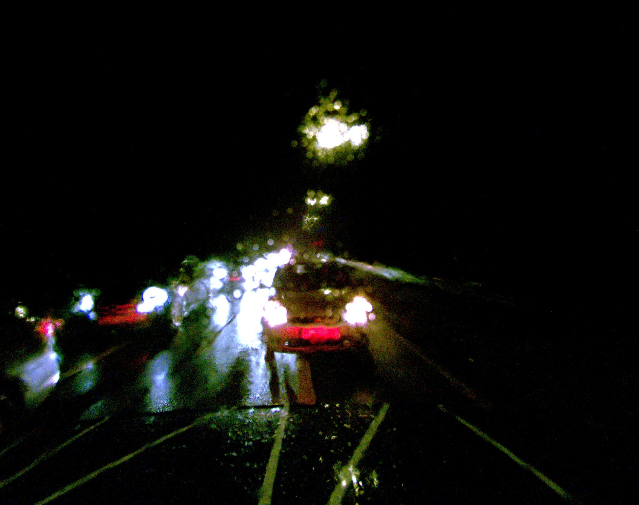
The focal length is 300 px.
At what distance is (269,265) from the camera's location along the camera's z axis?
2486 centimetres

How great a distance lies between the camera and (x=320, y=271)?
214 inches

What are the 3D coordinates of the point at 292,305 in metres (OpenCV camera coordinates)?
(-0.41, 0.80, 4.44)

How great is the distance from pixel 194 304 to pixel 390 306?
208 inches

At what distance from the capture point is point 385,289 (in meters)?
11.3

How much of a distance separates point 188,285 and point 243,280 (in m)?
6.54

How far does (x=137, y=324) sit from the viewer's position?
5247mm

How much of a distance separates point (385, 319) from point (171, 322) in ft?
15.8

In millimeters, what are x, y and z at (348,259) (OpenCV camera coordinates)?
(1991, 468, 20648)

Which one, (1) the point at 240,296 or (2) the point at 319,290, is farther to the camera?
(1) the point at 240,296

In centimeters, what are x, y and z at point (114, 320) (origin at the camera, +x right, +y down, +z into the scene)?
(-381, 127, 519)

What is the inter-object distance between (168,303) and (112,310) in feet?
3.24

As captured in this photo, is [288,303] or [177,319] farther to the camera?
[177,319]

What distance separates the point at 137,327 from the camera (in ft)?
17.2

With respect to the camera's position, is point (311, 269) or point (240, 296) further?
point (240, 296)

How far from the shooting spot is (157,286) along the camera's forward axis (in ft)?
20.9

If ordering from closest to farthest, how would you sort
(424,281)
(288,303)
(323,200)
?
(288,303), (424,281), (323,200)

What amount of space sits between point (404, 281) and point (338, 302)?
590cm

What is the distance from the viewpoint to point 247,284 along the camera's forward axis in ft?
43.7

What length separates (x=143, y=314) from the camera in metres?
5.38

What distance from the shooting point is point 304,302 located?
432cm

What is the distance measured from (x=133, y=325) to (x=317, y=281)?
11.8 feet

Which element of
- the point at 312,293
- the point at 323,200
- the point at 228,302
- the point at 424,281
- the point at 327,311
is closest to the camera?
the point at 327,311
